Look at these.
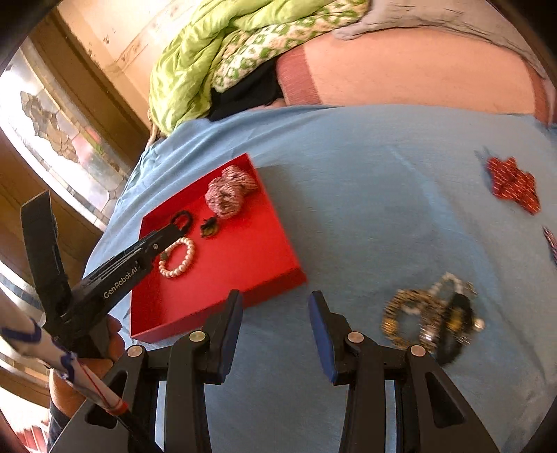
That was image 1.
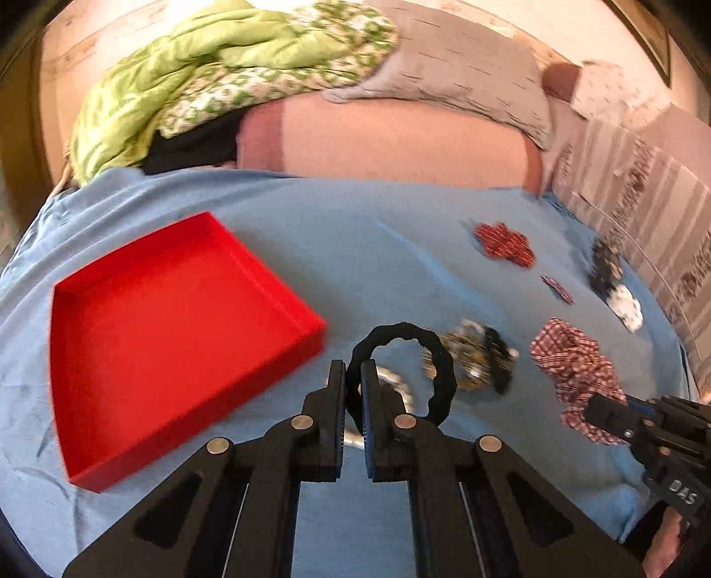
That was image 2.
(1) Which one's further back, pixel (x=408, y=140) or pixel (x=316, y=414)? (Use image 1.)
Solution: pixel (x=408, y=140)
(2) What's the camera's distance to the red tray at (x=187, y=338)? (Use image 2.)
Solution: 20.7 cm
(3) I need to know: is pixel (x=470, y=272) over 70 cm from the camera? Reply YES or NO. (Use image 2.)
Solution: NO
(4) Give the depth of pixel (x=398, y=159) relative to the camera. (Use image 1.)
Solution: 25.0 cm
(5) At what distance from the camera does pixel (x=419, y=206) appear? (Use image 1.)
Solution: 20.3 cm
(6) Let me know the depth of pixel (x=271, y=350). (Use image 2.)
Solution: 21.5 cm
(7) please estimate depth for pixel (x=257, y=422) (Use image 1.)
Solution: 14.5 cm
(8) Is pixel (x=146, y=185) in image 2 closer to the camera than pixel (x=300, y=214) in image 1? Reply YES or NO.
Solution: NO
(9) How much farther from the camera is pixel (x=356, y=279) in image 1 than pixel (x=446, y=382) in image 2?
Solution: 7.7 cm
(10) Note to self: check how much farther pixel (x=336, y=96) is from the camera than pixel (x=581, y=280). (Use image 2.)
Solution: 10.2 cm
